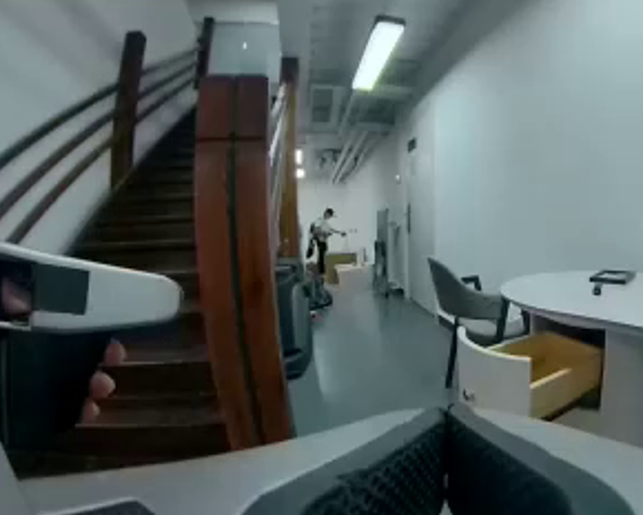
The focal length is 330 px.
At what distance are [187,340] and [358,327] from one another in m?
1.811

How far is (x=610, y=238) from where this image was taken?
38.75 inches

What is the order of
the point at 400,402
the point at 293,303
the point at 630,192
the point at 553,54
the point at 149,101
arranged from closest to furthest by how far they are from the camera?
the point at 630,192 → the point at 553,54 → the point at 400,402 → the point at 293,303 → the point at 149,101

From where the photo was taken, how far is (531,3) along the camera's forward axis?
1321 mm

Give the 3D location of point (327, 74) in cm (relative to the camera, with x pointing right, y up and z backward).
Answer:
(-3.5, 208.1, -365.5)

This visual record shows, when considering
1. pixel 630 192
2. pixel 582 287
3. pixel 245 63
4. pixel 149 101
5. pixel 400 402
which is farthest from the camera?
pixel 245 63

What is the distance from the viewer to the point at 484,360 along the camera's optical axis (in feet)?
2.078

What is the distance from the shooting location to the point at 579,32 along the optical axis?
3.291ft

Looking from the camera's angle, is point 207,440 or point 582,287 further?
point 207,440

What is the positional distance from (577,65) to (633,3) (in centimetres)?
38.0

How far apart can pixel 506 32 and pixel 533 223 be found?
123.6 centimetres

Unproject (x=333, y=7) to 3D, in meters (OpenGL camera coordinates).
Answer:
(-0.030, 2.006, -2.406)

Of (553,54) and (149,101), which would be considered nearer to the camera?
(553,54)

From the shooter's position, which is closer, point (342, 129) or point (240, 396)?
point (240, 396)

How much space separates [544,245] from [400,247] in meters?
2.964

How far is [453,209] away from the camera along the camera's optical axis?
259.8cm

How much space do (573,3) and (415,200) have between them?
2.679m

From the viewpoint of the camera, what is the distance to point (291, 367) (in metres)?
2.300

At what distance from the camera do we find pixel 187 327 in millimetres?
2227

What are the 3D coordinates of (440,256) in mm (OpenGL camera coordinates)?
(1070, 3, -2962)

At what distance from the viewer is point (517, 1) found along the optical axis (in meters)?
1.433

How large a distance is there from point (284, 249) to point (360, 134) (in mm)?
2611

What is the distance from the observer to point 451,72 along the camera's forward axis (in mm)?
2460
